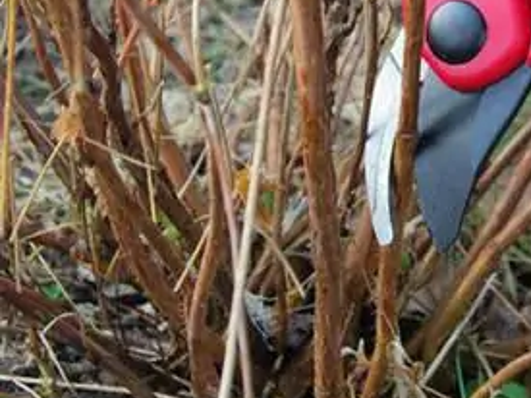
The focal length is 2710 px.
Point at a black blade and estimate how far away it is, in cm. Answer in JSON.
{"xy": [460, 143], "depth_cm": 73.2}
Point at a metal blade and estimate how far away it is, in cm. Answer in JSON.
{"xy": [383, 142], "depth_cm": 73.7}
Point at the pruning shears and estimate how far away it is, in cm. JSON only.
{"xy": [516, 6], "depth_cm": 72.5}
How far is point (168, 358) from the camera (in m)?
0.79
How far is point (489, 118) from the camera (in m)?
0.73
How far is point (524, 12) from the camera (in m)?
0.73
